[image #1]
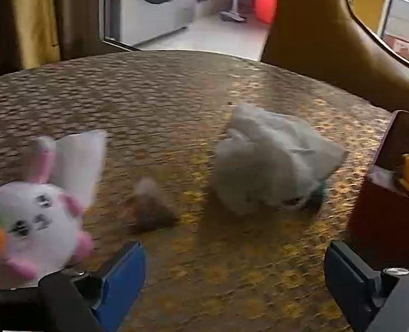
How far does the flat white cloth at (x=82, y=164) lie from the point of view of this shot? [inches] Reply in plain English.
Estimated at 18 inches.
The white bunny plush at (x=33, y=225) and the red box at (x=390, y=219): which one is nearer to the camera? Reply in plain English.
The white bunny plush, I think.
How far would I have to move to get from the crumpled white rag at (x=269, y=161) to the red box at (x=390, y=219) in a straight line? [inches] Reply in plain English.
approx 5 inches
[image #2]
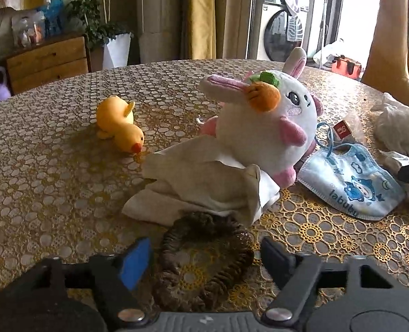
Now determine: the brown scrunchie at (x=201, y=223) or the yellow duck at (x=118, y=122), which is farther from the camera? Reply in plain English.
Probably the yellow duck.
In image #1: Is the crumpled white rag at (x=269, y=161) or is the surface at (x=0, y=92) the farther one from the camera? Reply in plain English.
I'd go with the surface at (x=0, y=92).
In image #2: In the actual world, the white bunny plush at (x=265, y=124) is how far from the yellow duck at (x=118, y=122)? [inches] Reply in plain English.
6 inches
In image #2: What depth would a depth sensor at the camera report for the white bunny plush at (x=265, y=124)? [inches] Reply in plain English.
I'd say 7 inches.
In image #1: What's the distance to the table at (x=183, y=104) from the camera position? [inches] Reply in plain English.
The camera is 24 inches from the table at (x=183, y=104).
